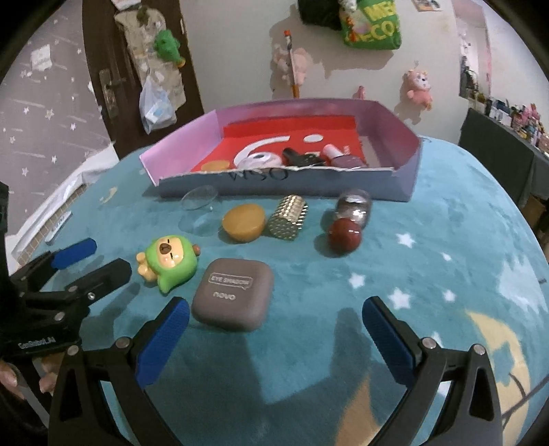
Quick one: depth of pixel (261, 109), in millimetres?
~341 mm
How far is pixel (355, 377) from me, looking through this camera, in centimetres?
~9.1 cm
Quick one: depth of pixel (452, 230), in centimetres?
~14.8 cm
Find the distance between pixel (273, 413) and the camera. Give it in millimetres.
~84 mm
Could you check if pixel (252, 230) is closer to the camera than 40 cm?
yes
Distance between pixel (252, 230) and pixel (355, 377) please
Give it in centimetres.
~12.7 cm
